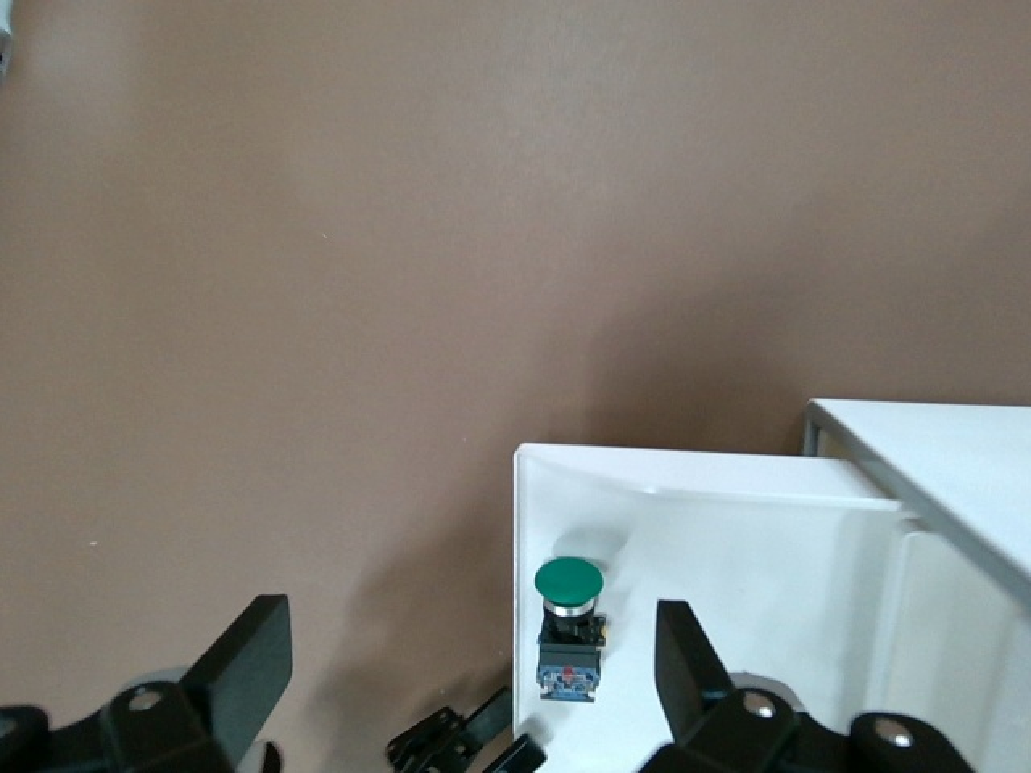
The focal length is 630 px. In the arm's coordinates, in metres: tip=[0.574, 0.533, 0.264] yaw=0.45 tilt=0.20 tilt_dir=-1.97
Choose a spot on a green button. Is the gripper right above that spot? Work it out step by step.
Green button: pixel (567, 580)
Going straight down, the gripper lands at: (560, 379)
Offset right in the image: about 0.012 m
Offset up in the image: about -0.092 m
Image right, in the arm's axes = (cos(yaw), sin(yaw)) = (cos(0.45), sin(0.45)) = (0.900, 0.435)
Image up, in the arm's axes = (-sin(yaw), cos(yaw)) = (-0.435, 0.900)
Move = offset right * image right + offset up * image up = 0.012 * (0.900, 0.435) + (-0.092) * (-0.435, 0.900) = (0.051, -0.078) m
Target = tip + move = (0.574, 0.533) + (0.051, -0.078) = (0.625, 0.455) m
Distance to move = sqrt(0.051^2 + (-0.078)^2) = 0.093 m
Lined up (within 0.02 m)? 0.093 >= 0.02, so no
